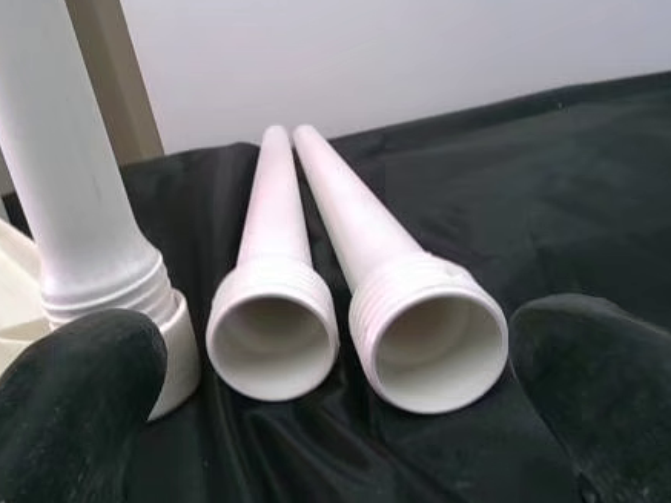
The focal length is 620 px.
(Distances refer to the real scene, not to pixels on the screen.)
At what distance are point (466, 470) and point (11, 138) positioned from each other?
16.3cm

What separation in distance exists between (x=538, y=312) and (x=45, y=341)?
0.072 metres

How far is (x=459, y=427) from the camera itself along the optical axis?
0.190m

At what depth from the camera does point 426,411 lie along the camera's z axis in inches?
7.69

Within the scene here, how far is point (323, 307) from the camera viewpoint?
0.219 meters

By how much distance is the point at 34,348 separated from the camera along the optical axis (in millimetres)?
79

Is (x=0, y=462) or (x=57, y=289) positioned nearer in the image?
(x=0, y=462)

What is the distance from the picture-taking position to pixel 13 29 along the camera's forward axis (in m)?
0.168

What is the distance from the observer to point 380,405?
0.674ft

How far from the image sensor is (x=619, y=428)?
76 mm

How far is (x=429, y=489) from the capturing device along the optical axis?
16.9cm

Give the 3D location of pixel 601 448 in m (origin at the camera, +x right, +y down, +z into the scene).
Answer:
(0.033, 0.025, 0.080)

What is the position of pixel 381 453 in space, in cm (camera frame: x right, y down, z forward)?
(1.3, 6.0, 18.5)

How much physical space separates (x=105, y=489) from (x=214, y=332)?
0.147 metres

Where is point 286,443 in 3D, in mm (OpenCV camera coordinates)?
(-15, 60, 192)

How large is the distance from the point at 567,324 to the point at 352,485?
4.14 inches

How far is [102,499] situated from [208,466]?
129 millimetres

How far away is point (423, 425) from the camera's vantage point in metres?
0.194
